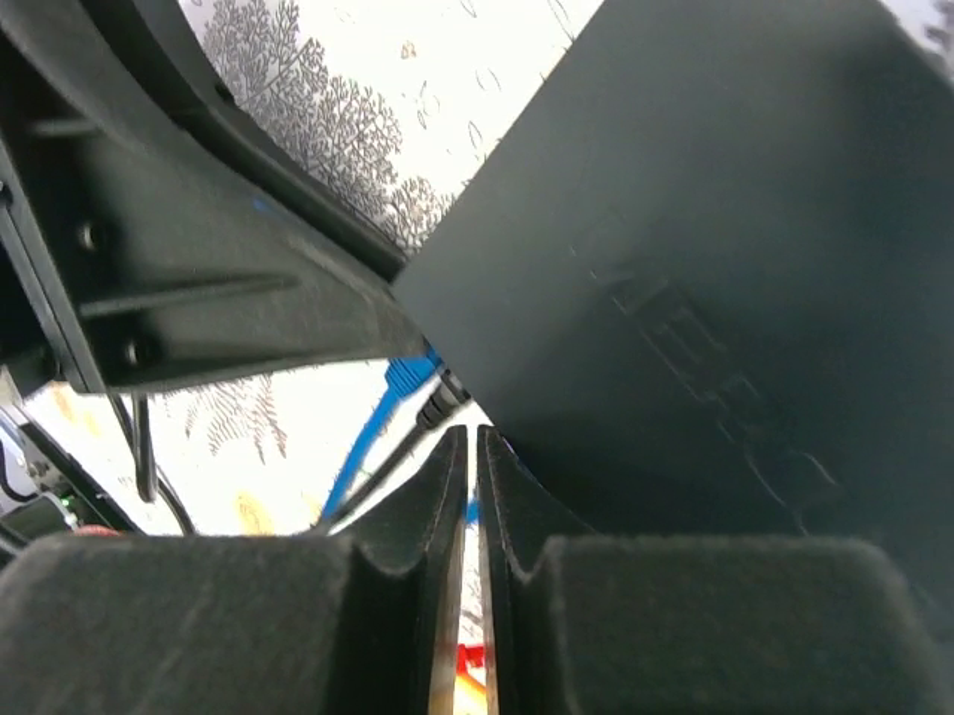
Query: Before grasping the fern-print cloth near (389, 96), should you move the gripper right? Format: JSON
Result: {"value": false}
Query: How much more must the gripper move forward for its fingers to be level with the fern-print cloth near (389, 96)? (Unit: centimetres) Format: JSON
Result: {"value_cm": 7.1}
